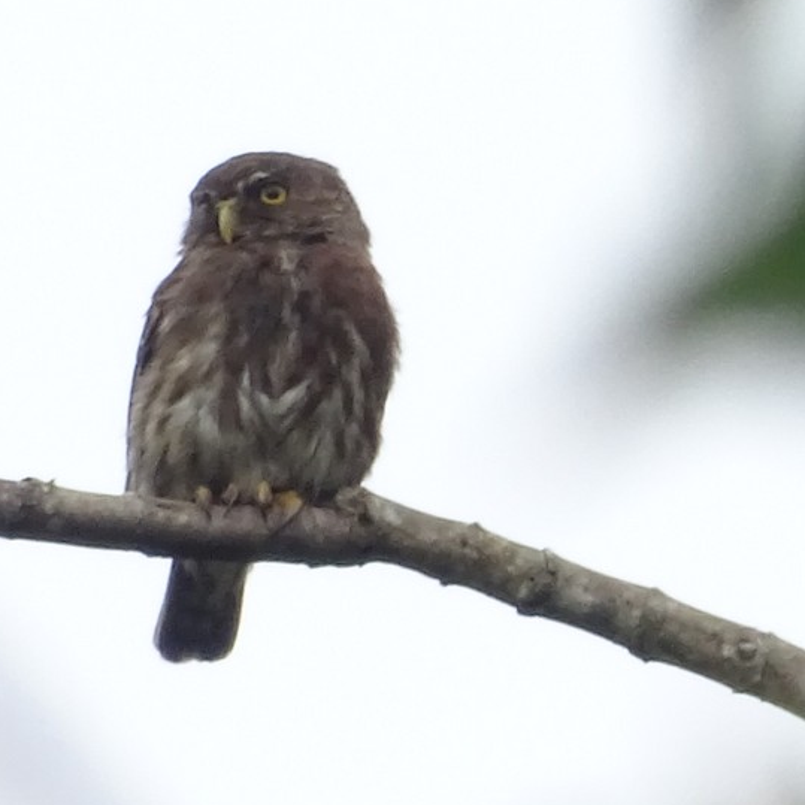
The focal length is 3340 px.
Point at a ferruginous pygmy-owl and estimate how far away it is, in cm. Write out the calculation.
Position in the image: (259, 368)
Edges: (194, 657), (302, 156)
Size in pixels = sqrt((302 - 194)**2 + (657 - 156)**2) = 513 px
True size ~ 16.0 cm
Distance from the camera = focal length * true size / size in pixels = 3340 * 16.0 / 513 = 104.2 cm
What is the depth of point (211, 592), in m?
1.138
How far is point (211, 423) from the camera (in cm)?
101.7
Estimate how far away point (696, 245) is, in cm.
42.9
